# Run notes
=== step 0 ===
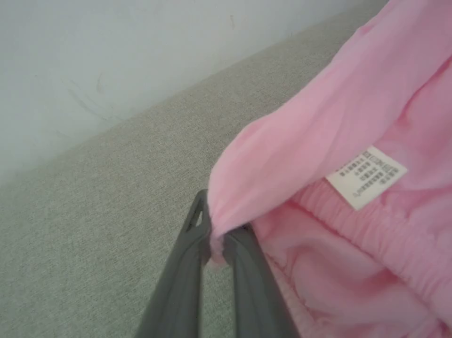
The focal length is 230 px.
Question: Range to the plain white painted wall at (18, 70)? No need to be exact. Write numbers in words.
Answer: Two hundred sixty-eight millimetres

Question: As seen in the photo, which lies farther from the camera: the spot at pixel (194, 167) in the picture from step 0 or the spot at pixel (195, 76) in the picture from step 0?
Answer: The spot at pixel (195, 76) in the picture from step 0

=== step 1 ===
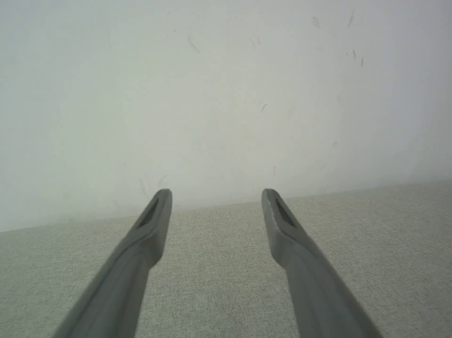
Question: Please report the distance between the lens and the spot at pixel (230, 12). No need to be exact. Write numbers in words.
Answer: Three hundred thirty-three millimetres

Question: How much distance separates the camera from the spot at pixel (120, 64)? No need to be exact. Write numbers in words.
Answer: Three hundred thirty-six millimetres

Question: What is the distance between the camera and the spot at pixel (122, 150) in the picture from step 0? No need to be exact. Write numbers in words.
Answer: Two hundred thirty-eight millimetres

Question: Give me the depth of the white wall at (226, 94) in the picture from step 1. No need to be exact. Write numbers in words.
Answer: Three hundred eighty-four millimetres

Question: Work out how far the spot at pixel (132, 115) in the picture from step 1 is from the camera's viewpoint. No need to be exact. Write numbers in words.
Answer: Three hundred seventy-three millimetres

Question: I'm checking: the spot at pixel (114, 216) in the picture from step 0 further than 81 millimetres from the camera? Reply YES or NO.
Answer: YES

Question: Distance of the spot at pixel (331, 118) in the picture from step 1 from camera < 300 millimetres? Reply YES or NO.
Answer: NO

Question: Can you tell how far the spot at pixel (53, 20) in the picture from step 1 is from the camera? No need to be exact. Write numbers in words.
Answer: Two hundred ninety-eight millimetres

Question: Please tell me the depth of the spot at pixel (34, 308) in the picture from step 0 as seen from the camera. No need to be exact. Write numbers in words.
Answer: One hundred sixty-one millimetres

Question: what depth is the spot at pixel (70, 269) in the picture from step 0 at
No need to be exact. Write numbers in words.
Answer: One hundred seventy-two millimetres

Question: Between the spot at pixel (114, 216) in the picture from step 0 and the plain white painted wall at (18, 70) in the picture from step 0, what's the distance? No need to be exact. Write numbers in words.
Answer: Two hundred forty-one millimetres

